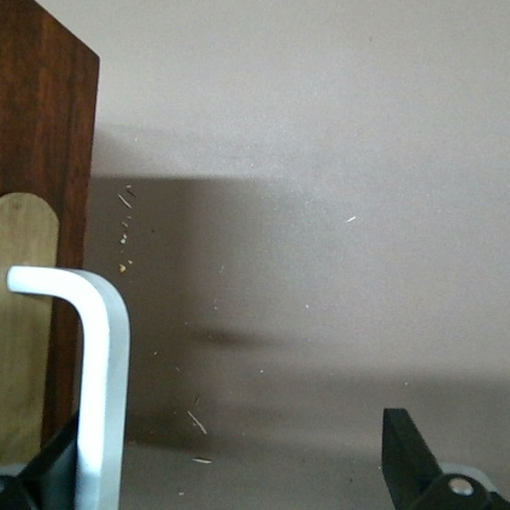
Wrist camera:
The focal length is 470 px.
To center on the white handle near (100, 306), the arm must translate left.
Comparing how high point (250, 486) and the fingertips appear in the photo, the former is lower.
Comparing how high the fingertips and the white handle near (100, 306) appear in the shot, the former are lower.
